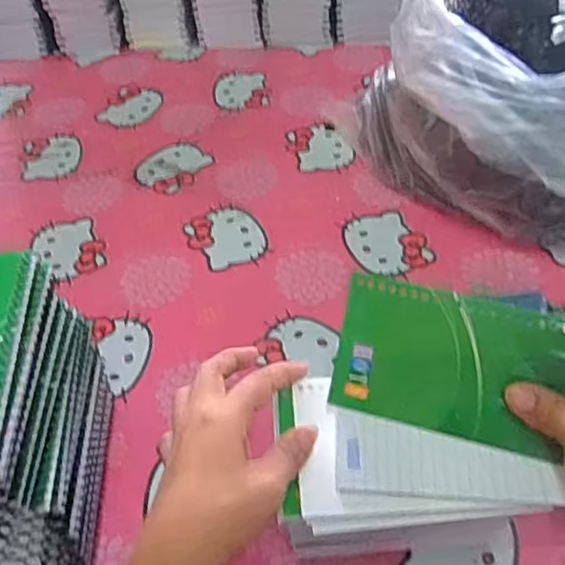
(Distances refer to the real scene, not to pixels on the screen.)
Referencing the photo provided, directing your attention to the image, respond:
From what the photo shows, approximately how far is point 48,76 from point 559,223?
26.50 inches

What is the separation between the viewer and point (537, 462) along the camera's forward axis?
1.199 ft

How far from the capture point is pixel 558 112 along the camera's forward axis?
525 millimetres

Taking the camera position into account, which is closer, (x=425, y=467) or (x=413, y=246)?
(x=425, y=467)

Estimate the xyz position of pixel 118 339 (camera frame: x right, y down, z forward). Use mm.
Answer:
(-148, 47, 559)

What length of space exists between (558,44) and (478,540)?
16.03 inches

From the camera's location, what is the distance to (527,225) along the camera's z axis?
0.576 m

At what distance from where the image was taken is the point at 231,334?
1.826 ft

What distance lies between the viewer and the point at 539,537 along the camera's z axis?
0.447 metres

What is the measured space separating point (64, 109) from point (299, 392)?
557 millimetres

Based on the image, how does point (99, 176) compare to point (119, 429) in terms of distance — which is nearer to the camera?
point (119, 429)

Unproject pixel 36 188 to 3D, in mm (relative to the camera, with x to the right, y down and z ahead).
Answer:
(-282, -109, 692)

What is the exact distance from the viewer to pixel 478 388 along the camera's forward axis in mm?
373

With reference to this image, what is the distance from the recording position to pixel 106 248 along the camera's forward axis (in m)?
0.628

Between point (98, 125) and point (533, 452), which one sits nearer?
point (533, 452)

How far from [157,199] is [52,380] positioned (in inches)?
12.60

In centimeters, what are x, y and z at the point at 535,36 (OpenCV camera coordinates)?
(22.5, -22.2, 55.0)

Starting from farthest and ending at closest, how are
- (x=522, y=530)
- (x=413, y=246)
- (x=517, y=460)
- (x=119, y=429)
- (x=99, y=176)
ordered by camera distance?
(x=99, y=176), (x=413, y=246), (x=119, y=429), (x=522, y=530), (x=517, y=460)

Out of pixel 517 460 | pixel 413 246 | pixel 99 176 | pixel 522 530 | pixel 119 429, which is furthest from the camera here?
pixel 99 176

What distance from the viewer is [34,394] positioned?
0.364m

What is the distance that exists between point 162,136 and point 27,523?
49.4 cm

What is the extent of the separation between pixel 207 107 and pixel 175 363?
1.204ft

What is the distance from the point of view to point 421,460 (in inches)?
14.63
